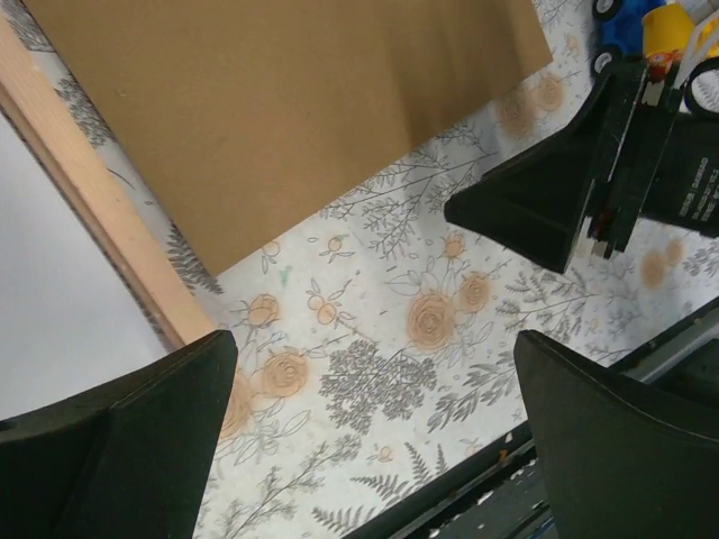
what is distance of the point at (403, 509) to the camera 324 millimetres.
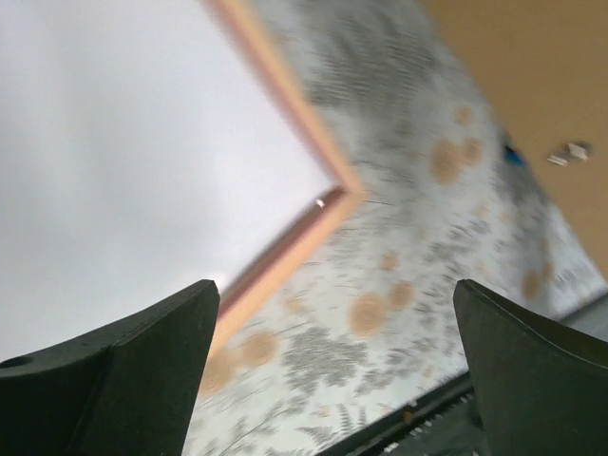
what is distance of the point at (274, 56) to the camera 310 millimetres.
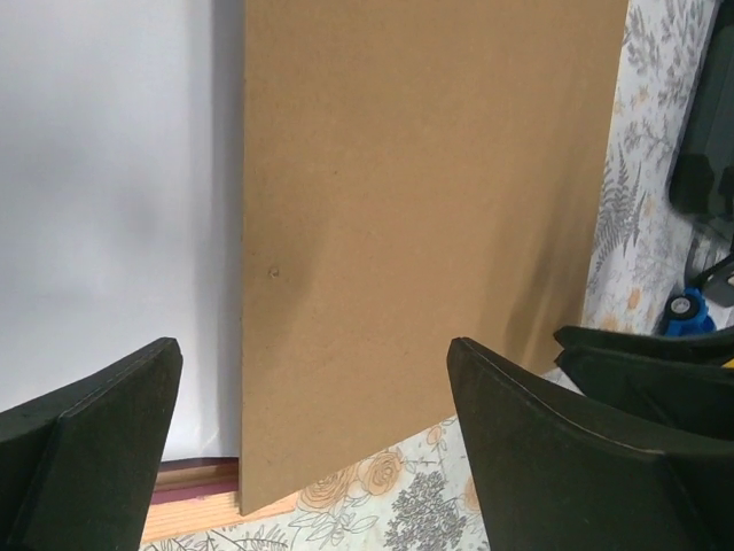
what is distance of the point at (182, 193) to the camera 179 millimetres.
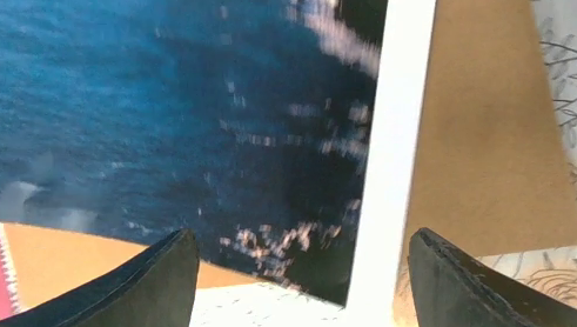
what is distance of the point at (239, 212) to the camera 219 millimetres.
